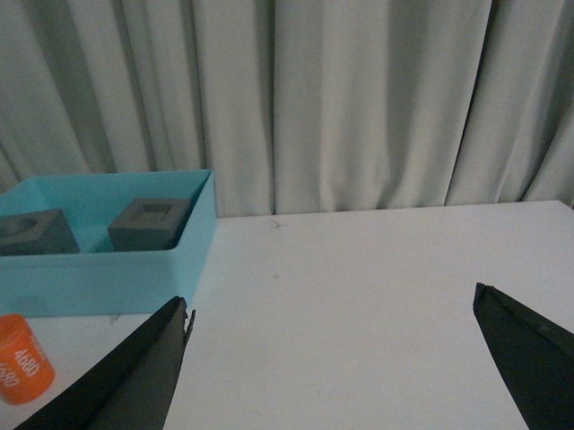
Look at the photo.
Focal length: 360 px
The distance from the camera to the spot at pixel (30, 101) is 21.2 inches.
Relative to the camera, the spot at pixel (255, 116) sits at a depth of 22.3 inches.
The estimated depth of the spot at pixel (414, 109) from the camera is 22.2 inches.
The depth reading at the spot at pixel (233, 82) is 20.9 inches.
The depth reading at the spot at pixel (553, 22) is 19.5 inches.
